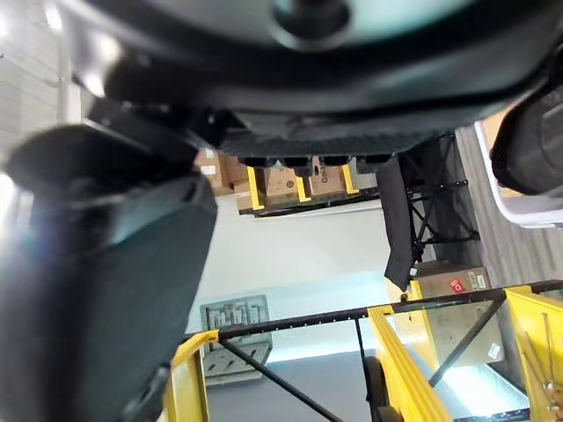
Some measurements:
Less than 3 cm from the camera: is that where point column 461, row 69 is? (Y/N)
N.

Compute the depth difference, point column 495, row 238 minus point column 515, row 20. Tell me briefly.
The gap is 131.9 cm.

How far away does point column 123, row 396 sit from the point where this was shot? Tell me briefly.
The depth is 6.1 cm.

